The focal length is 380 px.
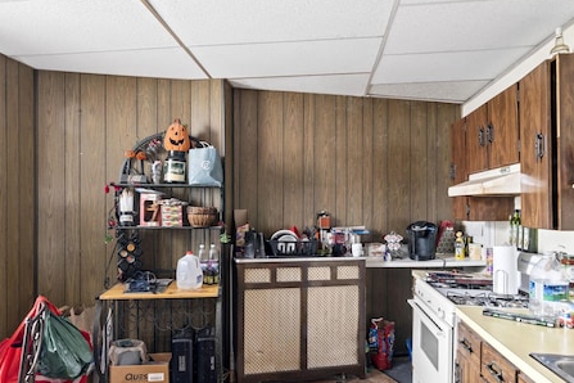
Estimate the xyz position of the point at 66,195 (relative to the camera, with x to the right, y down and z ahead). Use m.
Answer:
(-1.69, 0.04, 2.89)

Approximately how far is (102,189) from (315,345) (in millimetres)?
2018

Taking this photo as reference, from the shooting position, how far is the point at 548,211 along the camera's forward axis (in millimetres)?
1749

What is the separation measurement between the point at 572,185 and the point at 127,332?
9.61ft

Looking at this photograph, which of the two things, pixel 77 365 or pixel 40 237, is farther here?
pixel 40 237

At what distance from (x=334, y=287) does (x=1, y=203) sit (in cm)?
241

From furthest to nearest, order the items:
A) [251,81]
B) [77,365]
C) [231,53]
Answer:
[251,81] > [231,53] > [77,365]

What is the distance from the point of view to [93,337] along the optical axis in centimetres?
235

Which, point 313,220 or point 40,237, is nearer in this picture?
point 40,237

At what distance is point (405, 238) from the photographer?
3493 mm

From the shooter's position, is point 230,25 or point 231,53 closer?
point 230,25

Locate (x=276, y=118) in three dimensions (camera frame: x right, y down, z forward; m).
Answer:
(-0.10, -0.63, 3.44)

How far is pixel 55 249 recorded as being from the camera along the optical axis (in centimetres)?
285

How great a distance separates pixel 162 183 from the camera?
2.79 meters

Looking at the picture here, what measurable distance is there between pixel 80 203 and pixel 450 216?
315cm

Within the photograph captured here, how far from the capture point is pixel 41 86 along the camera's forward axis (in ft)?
9.51

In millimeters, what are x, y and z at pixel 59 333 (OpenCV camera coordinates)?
(-1280, 801, 2076)

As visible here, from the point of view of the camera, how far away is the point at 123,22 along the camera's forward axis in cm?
209

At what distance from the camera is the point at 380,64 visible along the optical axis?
2712 millimetres

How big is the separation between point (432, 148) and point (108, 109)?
9.14 feet

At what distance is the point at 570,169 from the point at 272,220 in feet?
7.17

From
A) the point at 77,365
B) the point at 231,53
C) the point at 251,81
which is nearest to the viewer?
the point at 77,365

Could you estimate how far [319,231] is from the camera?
132 inches
